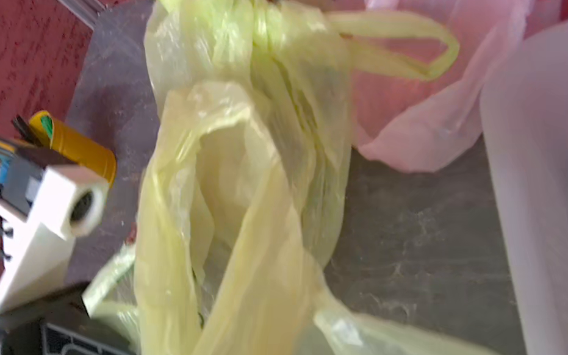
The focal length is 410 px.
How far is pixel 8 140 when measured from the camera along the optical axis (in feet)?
1.570

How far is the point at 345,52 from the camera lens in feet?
0.976

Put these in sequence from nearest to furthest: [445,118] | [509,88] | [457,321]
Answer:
1. [509,88]
2. [445,118]
3. [457,321]

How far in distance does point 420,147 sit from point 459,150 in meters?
0.028

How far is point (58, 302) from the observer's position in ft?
0.659

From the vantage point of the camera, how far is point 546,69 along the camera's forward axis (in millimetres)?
296

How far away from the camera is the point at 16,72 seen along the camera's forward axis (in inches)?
25.79

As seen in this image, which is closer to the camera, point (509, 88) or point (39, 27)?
point (509, 88)

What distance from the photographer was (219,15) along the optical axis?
292mm

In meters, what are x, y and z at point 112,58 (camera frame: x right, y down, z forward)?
(-0.295, -0.193, 0.687)

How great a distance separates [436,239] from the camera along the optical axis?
1.230ft

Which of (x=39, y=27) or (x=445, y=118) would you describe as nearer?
(x=445, y=118)

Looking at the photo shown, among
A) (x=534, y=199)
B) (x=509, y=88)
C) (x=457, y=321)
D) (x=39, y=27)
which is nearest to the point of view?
(x=534, y=199)

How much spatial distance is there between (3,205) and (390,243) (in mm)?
309

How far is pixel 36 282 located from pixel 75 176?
62 mm

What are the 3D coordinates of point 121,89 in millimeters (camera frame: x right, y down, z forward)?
(-262, -135, 644)

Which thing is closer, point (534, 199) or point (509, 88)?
point (534, 199)

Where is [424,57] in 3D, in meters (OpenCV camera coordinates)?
(0.086, -0.071, 0.318)

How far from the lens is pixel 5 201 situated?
191 millimetres

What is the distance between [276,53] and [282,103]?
0.106 ft

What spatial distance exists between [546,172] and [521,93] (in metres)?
0.057

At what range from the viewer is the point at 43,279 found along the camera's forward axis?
199 mm

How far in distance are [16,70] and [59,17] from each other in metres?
0.135
